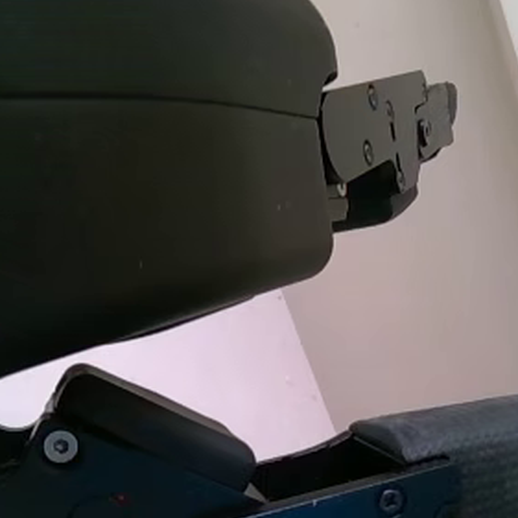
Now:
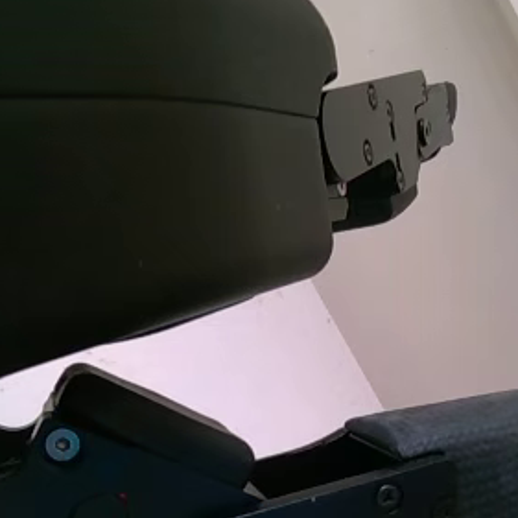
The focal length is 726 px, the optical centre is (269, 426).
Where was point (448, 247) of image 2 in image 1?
[407, 247]
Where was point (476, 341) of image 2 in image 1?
[420, 342]
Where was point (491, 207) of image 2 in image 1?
[454, 215]
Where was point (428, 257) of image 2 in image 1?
[386, 253]
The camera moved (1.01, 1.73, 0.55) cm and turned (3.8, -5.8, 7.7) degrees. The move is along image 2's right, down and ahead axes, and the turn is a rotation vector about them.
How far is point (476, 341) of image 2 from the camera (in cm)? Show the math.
Same point in image 1: (420, 342)
Lens distortion: small
With the camera's turn undone = (420, 342) rotated by (-3.8, 5.8, -7.7) degrees = (487, 364)
Parallax in y = 364 − 341 = 23 px
Pixels from centre = 364 − 426 = -62 px
Depth = (focal length × move down − pixels from centre × move ahead) / parallax = (726 × 1.73 − (-62) × 0.55) / 23 = (1255.98 − (-34.1)) / 23 = 1290.08 / 23 = 56.1 cm
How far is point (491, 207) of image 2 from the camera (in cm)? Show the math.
Same point in image 1: (454, 215)
Lens distortion: small
With the camera's turn undone = (454, 215) rotated by (-3.8, 5.8, -7.7) degrees = (503, 233)
Parallax in y = 233 − 207 = 26 px
Pixels from centre = 233 − 426 = -193 px
Depth = (focal length × move down − pixels from centre × move ahead) / parallax = (726 × 1.73 − (-193) × 0.55) / 26 = (1255.98 − (-106.15)) / 26 = 1362.13 / 26 = 52.4 cm
